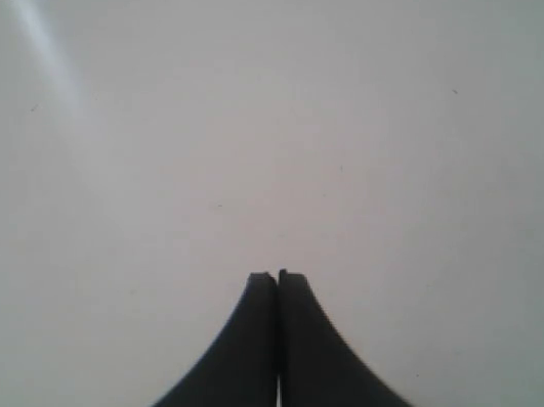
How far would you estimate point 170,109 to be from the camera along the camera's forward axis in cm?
42.5

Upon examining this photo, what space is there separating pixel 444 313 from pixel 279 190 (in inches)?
5.11

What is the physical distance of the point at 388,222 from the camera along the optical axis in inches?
11.98

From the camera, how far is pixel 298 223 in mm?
312

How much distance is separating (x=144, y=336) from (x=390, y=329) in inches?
4.95

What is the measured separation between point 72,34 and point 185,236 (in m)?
0.36

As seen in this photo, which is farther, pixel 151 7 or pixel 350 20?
pixel 151 7

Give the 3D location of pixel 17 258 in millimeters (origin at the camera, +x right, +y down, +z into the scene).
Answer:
(-159, 34, 319)

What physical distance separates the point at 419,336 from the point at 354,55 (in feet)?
0.93

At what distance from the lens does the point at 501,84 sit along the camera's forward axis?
394 mm

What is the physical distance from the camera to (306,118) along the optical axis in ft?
1.29

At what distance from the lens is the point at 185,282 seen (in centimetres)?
29.0

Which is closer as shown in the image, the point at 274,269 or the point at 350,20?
the point at 274,269

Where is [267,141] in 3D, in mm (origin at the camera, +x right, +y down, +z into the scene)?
(-3, -47, 377)

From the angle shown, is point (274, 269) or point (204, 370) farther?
point (274, 269)

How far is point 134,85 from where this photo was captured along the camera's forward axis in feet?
1.52

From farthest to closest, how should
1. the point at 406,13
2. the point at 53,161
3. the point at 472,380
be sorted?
the point at 406,13 > the point at 53,161 > the point at 472,380

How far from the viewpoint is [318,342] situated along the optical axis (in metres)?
0.09

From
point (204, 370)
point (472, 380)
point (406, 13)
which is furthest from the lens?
point (406, 13)

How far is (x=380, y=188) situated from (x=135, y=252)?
0.523 ft

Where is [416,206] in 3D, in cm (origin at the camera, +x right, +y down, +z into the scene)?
(8.9, 0.1, 31.1)

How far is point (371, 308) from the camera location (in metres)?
0.26
